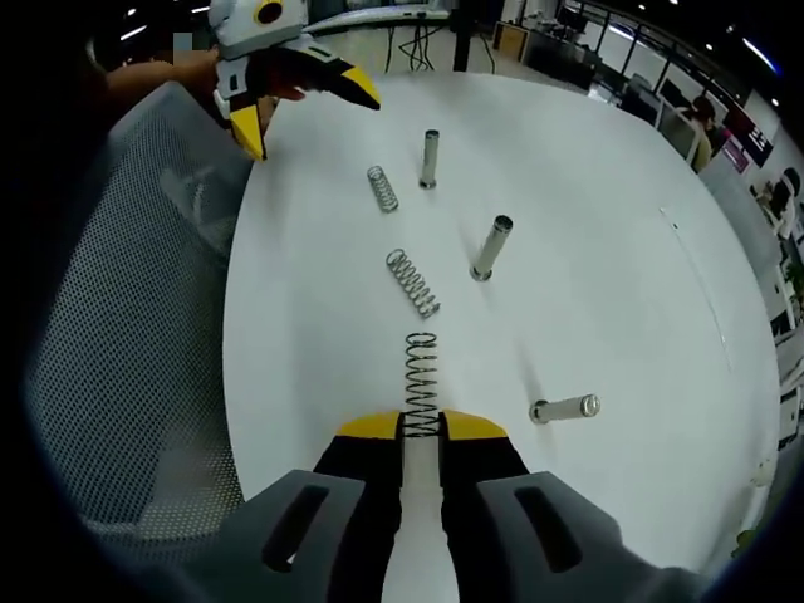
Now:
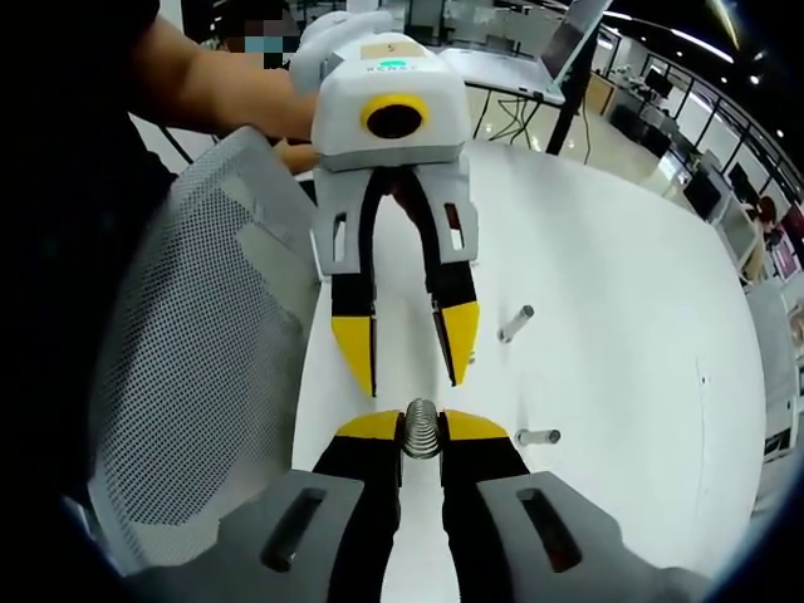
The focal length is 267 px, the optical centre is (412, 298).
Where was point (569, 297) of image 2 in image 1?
[493, 152]
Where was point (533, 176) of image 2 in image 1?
[438, 86]
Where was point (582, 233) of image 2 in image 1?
[495, 113]
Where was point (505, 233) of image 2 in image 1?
[414, 121]
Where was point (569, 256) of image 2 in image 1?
[485, 128]
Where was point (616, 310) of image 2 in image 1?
[549, 161]
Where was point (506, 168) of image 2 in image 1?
[411, 85]
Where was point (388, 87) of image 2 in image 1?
out of view
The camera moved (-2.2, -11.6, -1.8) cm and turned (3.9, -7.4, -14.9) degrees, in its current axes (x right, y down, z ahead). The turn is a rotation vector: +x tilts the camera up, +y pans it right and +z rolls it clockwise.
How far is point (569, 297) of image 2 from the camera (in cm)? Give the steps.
In image 1: (493, 152)
Lens distortion: too large to triangulate
Depth ≈ 28.1 cm
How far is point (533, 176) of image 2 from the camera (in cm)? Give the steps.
In image 1: (438, 86)
Lens distortion: too large to triangulate
Depth ≈ 40.1 cm
